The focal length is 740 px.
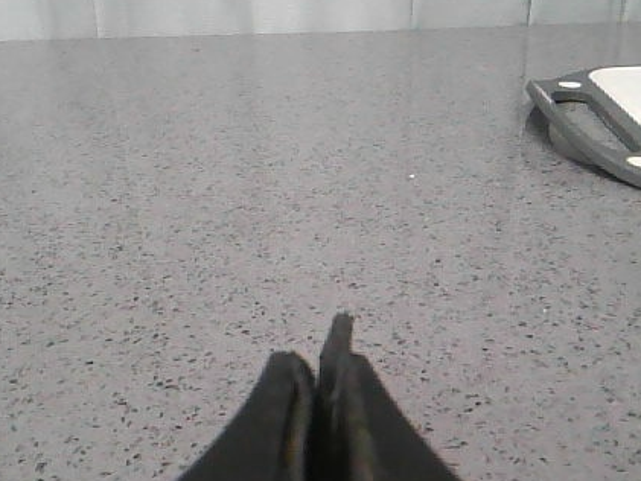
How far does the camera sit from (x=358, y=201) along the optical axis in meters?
0.38

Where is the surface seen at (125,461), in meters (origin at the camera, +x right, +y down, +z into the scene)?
(-0.056, 0.064, 0.218)

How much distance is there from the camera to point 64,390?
0.25 m

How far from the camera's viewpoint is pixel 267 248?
337 millimetres

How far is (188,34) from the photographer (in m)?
0.76

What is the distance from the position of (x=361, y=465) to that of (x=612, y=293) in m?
0.23

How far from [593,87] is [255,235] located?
11.70 inches

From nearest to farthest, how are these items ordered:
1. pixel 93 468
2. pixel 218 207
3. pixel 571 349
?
1. pixel 93 468
2. pixel 571 349
3. pixel 218 207

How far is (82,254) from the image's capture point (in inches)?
13.33

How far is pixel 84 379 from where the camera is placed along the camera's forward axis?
10.02 inches

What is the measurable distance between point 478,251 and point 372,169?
0.11m

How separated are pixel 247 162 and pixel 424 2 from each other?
389 mm

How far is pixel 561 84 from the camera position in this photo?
52.7 centimetres

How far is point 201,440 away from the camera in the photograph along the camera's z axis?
0.23 meters

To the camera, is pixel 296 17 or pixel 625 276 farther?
pixel 296 17

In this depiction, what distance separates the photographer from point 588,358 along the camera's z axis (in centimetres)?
25.3

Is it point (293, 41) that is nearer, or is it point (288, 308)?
point (288, 308)

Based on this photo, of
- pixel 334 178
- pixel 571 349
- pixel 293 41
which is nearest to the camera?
pixel 571 349

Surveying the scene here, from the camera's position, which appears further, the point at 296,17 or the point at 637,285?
the point at 296,17

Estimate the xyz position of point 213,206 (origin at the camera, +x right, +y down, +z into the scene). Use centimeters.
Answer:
(-5.4, -1.8, 38.2)

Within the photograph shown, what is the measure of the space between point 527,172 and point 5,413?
0.930 ft

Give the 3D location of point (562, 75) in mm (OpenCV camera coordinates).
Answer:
(187, -128, 579)

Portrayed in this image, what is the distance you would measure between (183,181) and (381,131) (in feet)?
0.45
